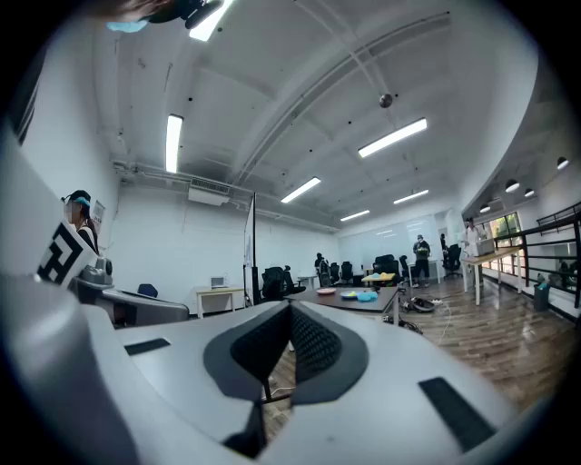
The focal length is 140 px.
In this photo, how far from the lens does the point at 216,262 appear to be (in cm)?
320.4

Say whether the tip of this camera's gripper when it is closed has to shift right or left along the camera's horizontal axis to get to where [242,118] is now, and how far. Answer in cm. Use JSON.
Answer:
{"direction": "left", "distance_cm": 82.7}

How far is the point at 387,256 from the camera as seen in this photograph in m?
3.125

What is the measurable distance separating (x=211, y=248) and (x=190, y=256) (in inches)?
22.63

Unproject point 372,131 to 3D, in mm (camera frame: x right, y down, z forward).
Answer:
(1684, -2141, 2248)

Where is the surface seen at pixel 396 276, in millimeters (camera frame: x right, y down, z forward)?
(2128, 897, 2352)

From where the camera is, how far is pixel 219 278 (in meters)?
2.546

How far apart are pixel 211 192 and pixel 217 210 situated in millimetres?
752

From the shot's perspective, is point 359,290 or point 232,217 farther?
point 232,217

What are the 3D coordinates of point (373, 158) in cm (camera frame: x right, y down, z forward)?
(215.4, -198.2, 307.4)

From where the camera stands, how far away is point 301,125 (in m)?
2.201

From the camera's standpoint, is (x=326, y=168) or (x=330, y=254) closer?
(x=326, y=168)

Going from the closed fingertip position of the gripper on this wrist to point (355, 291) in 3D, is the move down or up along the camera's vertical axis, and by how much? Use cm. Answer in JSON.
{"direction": "down", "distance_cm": 63.8}

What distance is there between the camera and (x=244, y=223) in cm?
396.4

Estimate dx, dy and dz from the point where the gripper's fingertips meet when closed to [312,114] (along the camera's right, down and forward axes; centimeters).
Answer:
(36.5, -215.2, 187.3)

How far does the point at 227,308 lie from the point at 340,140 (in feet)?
15.694

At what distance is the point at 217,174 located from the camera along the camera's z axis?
309.5cm

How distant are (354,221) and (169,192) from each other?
21.994ft

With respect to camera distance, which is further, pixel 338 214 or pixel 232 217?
pixel 338 214

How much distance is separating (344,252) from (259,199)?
14.507 ft

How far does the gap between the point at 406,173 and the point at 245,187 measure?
17.258 feet

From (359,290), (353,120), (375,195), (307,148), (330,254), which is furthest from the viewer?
(330,254)

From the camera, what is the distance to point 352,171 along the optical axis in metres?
3.635

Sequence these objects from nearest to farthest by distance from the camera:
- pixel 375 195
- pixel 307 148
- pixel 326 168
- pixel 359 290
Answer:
pixel 359 290
pixel 307 148
pixel 326 168
pixel 375 195

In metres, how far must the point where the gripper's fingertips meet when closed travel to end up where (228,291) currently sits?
2.681

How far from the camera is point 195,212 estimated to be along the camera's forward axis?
10.074ft

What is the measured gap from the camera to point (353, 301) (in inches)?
46.14
